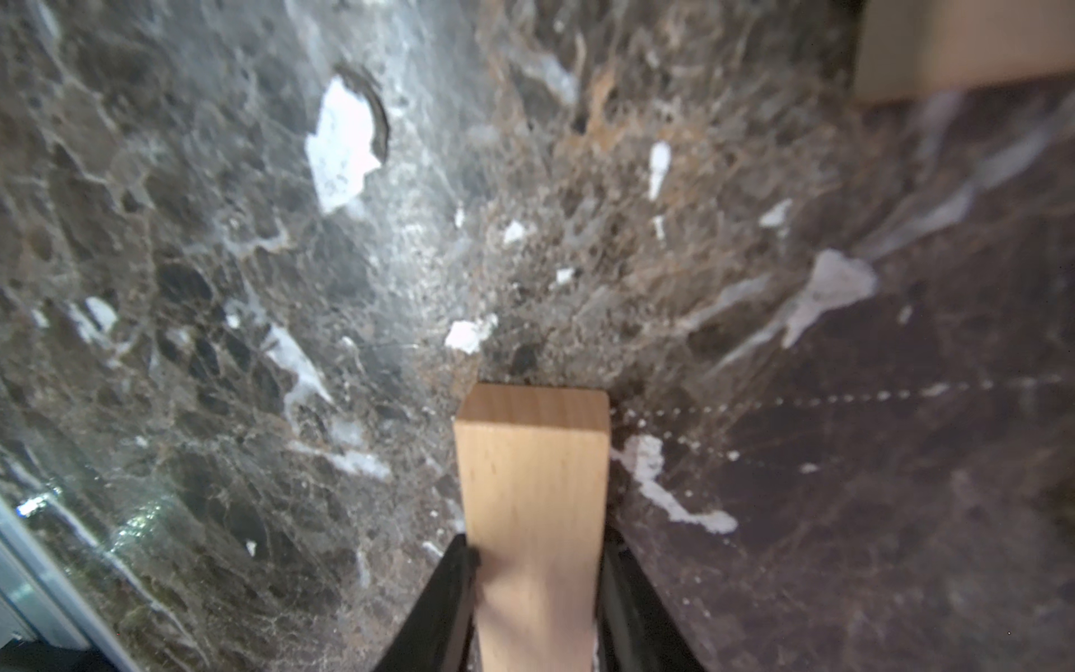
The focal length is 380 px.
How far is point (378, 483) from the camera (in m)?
0.10
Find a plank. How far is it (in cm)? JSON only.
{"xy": [532, 435], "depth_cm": 7.2}
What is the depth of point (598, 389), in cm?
8.0
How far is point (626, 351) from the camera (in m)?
0.08
